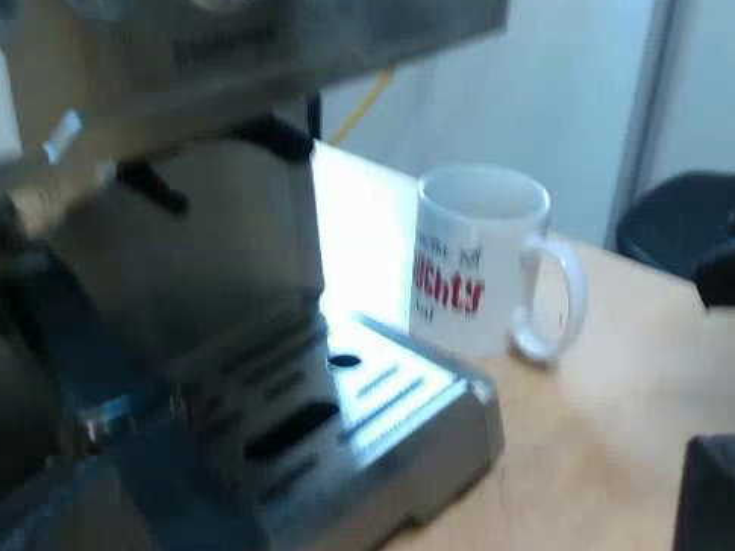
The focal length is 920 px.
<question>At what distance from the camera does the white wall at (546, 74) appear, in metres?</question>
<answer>1.40 m</answer>
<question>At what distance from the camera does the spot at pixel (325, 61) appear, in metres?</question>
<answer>0.30 m</answer>
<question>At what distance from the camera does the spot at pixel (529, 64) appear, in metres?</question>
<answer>1.41 m</answer>
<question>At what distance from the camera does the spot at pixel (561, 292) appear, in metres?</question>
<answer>0.64 m</answer>
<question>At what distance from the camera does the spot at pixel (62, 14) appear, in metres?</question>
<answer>0.22 m</answer>
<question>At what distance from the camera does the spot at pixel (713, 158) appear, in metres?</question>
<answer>1.32 m</answer>
